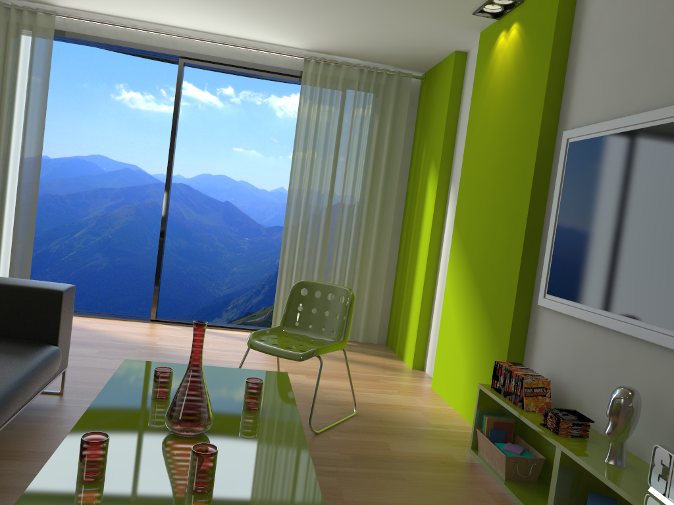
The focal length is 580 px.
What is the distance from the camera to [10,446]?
2548 mm

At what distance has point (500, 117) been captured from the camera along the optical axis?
146 inches

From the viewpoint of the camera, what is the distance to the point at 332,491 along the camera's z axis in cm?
251

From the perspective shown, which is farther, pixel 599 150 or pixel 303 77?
pixel 303 77

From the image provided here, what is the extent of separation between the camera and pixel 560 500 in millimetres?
2354

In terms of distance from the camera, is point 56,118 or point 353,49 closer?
point 353,49

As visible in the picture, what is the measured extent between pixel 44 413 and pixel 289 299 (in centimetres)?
148

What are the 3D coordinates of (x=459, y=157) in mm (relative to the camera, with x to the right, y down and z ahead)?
(972, -757, 4648)

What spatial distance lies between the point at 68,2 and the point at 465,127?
3.38 m

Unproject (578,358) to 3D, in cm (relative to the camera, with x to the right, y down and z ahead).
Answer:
(115, 50, 277)

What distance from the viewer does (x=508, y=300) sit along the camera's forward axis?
3.32 m

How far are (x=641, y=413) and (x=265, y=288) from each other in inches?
382

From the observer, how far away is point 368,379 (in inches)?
172

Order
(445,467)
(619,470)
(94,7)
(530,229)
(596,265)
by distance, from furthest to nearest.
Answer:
(94,7) > (530,229) > (445,467) > (596,265) > (619,470)

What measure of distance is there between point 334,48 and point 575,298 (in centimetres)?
327

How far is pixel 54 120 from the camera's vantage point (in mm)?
10280

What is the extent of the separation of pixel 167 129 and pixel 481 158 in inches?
334

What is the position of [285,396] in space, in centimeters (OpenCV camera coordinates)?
(-23, 65, 261)

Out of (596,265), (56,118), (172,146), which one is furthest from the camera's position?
(56,118)

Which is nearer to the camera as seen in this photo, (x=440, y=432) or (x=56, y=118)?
(x=440, y=432)

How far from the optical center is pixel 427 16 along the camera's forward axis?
159 inches

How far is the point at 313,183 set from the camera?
5.40 m

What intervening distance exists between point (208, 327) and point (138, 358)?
4.25 feet
